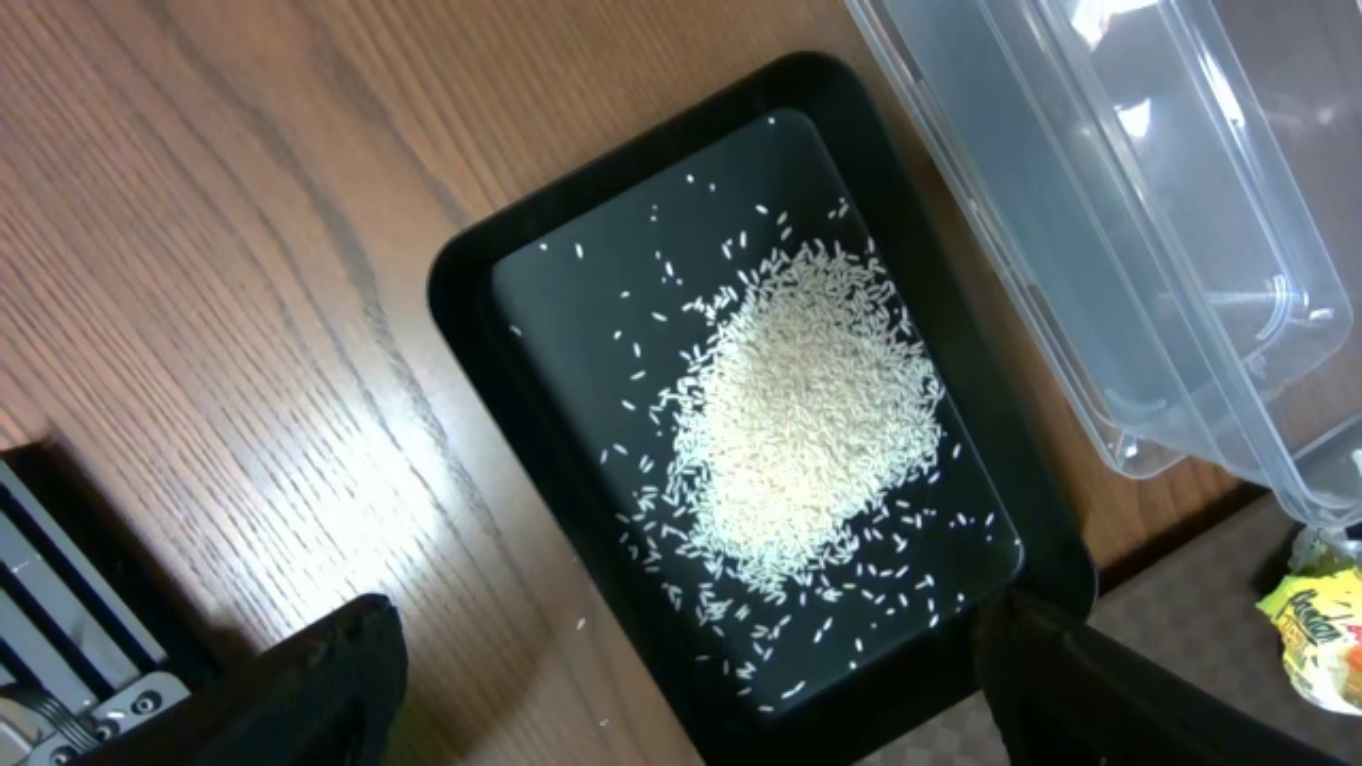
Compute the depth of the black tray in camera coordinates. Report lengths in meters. 0.298 metres
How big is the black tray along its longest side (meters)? 0.291 metres
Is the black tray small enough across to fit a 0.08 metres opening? no
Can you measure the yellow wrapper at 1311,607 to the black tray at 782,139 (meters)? 0.332 metres
